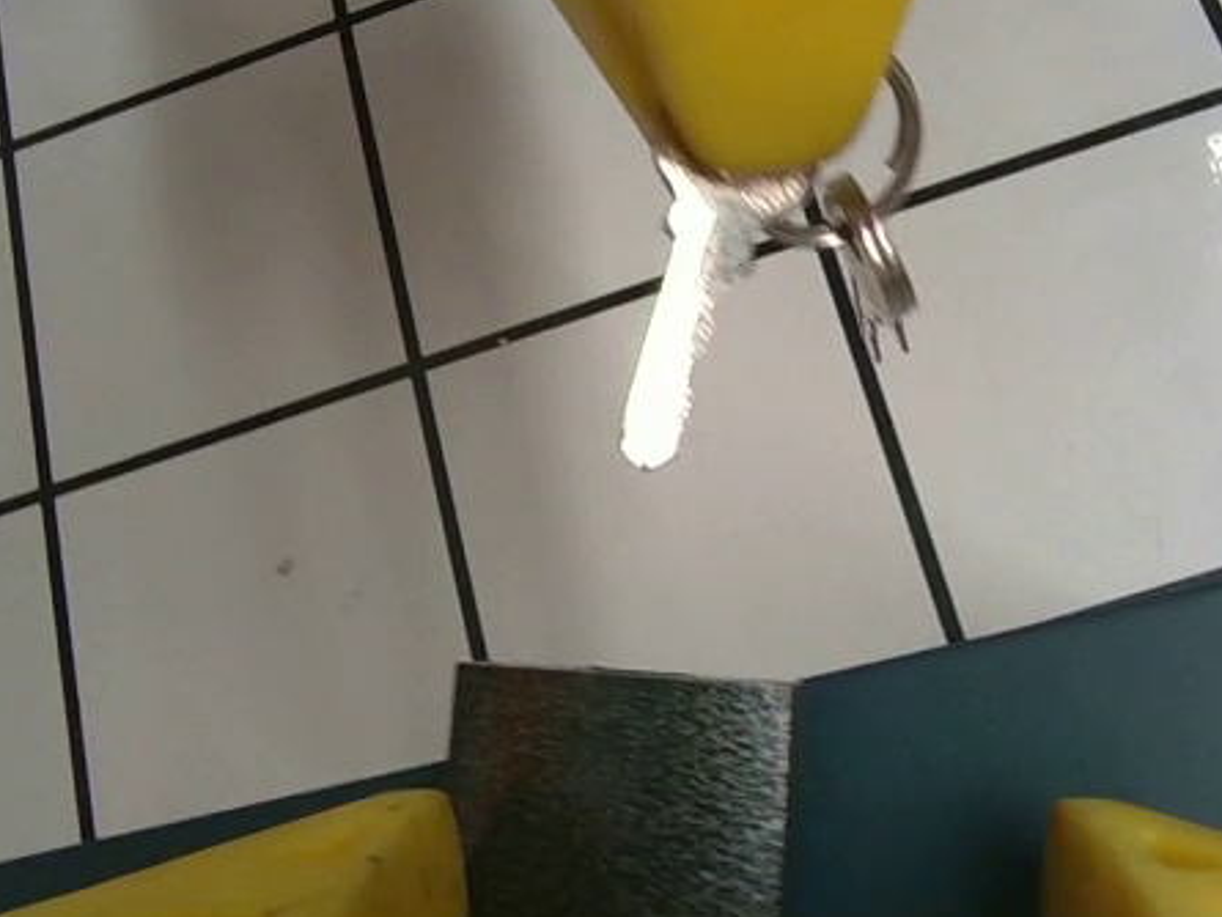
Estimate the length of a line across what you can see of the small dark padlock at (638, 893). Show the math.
Actual size ≈ 2.6 cm
Endpoints: (467, 886), (779, 900)
Size in pixels = √((779 - 467)² + (900 - 886)²) = 312 px
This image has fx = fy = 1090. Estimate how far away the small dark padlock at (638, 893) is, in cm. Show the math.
Depth = focal length × actual size / size in pixels = 1090 × 2.6 / 312 = 9.1 cm
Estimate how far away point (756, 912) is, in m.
0.089
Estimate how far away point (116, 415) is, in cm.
26.8
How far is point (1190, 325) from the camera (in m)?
0.230
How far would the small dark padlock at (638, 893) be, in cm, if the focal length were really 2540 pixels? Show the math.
Depth = focal length × actual size / size in pixels = 2540 × 2.6 / 312 = 21.2 cm
